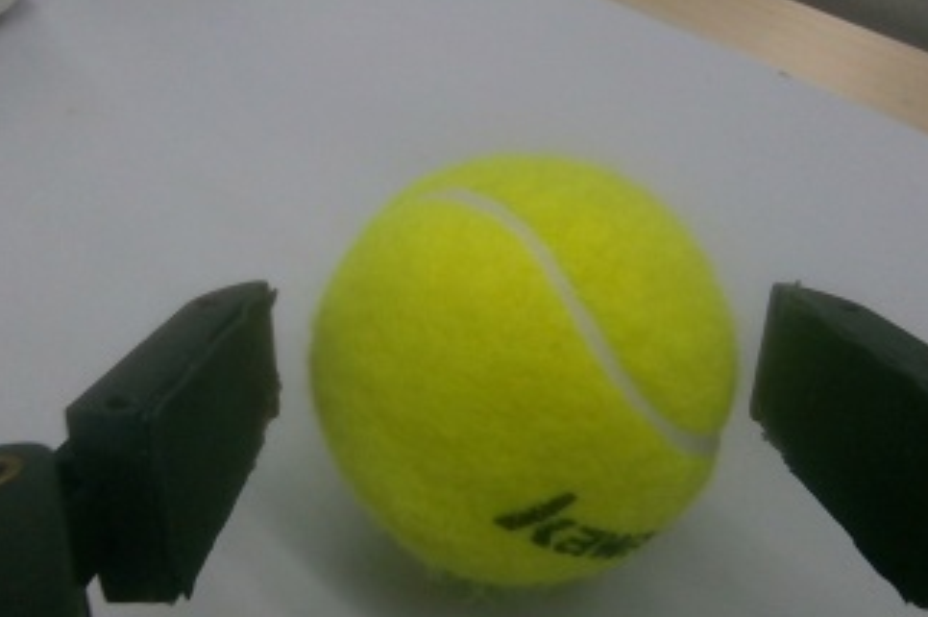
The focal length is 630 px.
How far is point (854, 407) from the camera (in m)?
0.075
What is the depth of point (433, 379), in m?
0.083
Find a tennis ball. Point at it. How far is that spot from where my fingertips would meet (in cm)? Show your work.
Where the fingertips would meet: at (506, 309), depth: about 11.2 cm
Tennis ball: at (523, 347), depth: about 7.1 cm
Ahead = object depth - fingertip depth = 7.1 - 11.2 = -4.1 cm
Right of the fingertips: about -0.1 cm
Down from the fingertips: about 0.2 cm
Distance = sqrt(ahead^2 + right^2 + down^2) = sqrt((-4.1)^2 + (-0.1)^2 + 0.2^2) = 4.1 cm
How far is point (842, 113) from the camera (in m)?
0.208
